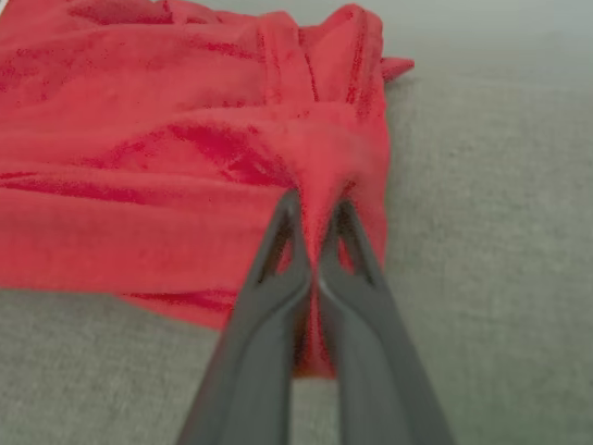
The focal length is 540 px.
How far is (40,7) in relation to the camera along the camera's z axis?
0.220 m

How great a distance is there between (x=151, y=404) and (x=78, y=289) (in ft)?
0.140

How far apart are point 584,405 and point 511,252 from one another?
44 millimetres

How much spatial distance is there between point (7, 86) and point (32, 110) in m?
0.014

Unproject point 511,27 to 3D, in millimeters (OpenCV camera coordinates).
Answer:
(140, -126, 332)

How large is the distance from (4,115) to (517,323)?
0.189 metres

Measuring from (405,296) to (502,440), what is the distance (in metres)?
0.042

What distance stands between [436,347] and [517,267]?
0.035 metres

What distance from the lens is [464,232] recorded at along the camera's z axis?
0.162 m

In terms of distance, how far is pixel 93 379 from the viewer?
0.147m

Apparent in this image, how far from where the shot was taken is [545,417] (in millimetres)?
131

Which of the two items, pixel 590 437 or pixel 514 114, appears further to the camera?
pixel 514 114

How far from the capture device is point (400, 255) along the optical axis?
0.525ft

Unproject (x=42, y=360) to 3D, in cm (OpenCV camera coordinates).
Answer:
(-6.9, 3.8, 15.1)

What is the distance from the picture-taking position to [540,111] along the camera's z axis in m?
0.190

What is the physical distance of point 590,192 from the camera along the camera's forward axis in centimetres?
16.8

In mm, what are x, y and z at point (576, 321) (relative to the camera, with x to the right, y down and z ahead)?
(75, 27, 144)

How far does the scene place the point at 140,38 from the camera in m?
0.198

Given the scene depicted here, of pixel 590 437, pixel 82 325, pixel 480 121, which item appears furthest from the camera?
pixel 480 121

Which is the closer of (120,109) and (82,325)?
(82,325)

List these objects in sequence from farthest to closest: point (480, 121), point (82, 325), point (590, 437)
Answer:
point (480, 121) → point (82, 325) → point (590, 437)

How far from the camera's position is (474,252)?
0.519 feet
